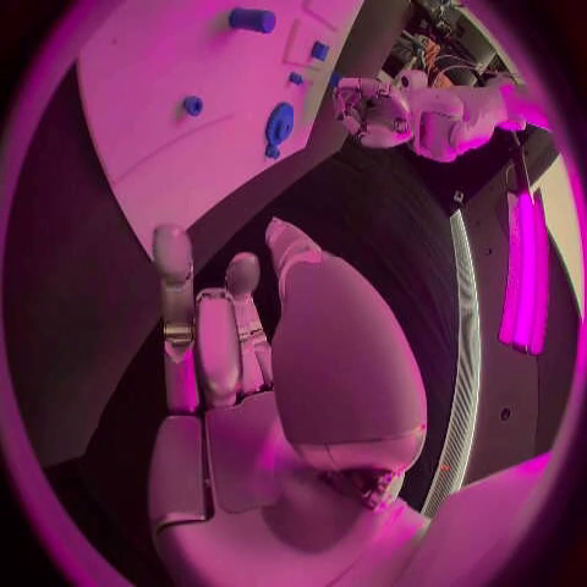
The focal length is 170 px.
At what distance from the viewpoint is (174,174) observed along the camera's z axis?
13.0 centimetres

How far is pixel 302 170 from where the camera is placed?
0.47 meters

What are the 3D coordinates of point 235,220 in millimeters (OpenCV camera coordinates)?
(-114, -123, 325)

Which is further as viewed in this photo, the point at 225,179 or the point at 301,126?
the point at 301,126

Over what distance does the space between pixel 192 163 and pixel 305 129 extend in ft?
0.92

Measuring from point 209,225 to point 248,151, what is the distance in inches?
4.66

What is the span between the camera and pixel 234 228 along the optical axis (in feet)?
1.11

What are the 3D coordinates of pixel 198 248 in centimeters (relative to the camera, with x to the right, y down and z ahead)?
(-16.2, -6.3, 26.4)

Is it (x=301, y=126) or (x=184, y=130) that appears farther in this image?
(x=301, y=126)

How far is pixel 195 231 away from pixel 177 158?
116 millimetres

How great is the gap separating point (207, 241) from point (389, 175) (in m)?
1.61

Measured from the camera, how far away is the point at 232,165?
0.21 metres

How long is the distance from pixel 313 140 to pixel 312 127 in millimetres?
59

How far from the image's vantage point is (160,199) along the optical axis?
0.13 meters

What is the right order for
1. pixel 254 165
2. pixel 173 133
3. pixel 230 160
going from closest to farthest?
1. pixel 173 133
2. pixel 230 160
3. pixel 254 165

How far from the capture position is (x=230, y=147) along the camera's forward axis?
177mm

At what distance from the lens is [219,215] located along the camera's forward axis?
26.4cm

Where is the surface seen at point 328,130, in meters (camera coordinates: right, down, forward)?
(0.120, -0.401, 0.405)

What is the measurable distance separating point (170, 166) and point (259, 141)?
152mm

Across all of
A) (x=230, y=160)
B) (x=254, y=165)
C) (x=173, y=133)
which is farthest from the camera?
(x=254, y=165)

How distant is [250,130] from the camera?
183 mm

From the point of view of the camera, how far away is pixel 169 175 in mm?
125

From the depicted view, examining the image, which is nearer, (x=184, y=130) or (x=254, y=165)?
(x=184, y=130)
